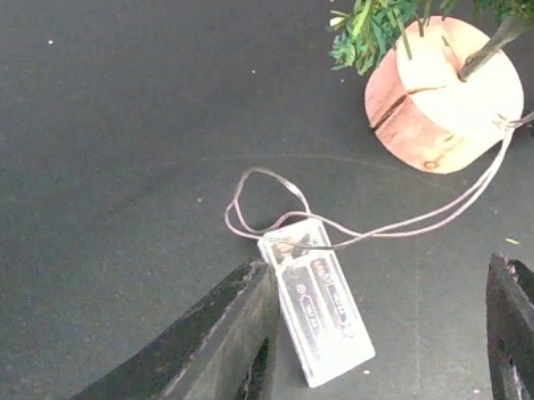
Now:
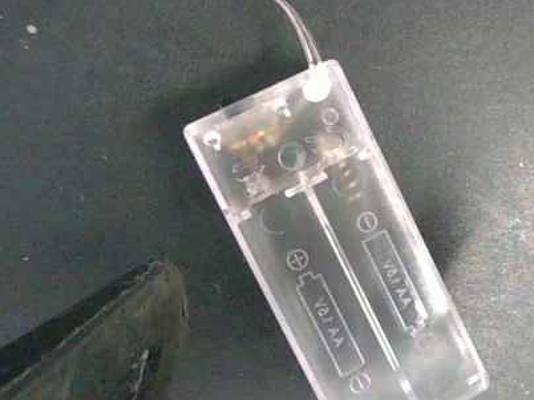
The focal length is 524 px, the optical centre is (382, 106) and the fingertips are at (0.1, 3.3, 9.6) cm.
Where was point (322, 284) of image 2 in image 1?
[310, 300]
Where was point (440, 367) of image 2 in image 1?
[355, 341]
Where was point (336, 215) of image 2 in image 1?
[317, 274]
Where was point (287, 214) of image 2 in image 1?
[298, 271]
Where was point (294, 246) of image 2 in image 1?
[300, 283]
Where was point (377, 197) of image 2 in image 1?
[333, 268]
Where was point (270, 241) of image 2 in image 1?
[291, 280]
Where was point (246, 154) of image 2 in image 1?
[284, 247]
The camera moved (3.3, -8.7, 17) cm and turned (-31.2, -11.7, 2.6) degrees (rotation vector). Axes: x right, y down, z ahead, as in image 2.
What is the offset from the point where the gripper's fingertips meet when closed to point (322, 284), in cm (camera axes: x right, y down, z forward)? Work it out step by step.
Same point in image 1: (310, 300)
Lens distortion: small
Without the rotation = (310, 300) rotated by (31.2, 11.7, -2.6) degrees = (423, 5)
Parallax in y = 5 - 284 = -279 px
Pixels from centre = 5 - 106 = -101 px
Depth = (focal length * move down - pixels from centre * move ahead) / parallax = (524 * (-8.7) - (-101) * 17) / (-279) = (-4558.8 - (-1717)) / (-279) = -2841.8 / (-279) = 10.2 cm
Right of the camera = (x - centre x) * depth / focal length = (322 - 382) * 10.2 / 524 = -1.2 cm
Down from the camera = (y - centre y) * depth / focal length = (284 - 106) * 10.2 / 524 = 3.5 cm
Offset = (right, down, depth) - fingertips = (-1.2, 3.5, 10.2) - (0.1, 3.3, 9.6) = (-1.3, 0.2, 0.6) cm
Between the fingers? yes
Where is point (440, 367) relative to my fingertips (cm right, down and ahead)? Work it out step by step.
Same point in image 1: (355, 341)
Lens distortion: small
Without the rotation = (355, 341) rotated by (31.2, 11.7, -2.6) degrees = (467, 40)
Parallax in y = 40 - 367 = -327 px
Pixels from centre = 40 - 106 = -66 px
Depth = (focal length * move down - pixels from centre * move ahead) / parallax = (524 * (-8.7) - (-66) * 17) / (-327) = (-4558.8 - (-1122)) / (-327) = -3436.8 / (-327) = 10.5 cm
Right of the camera = (x - centre x) * depth / focal length = (440 - 382) * 10.5 / 524 = 1.2 cm
Down from the camera = (y - centre y) * depth / focal length = (367 - 106) * 10.5 / 524 = 5.2 cm
Offset = (right, down, depth) - fingertips = (1.2, 5.2, 10.5) - (0.1, 3.3, 9.6) = (1.1, 1.9, 0.9) cm
Between the fingers? no
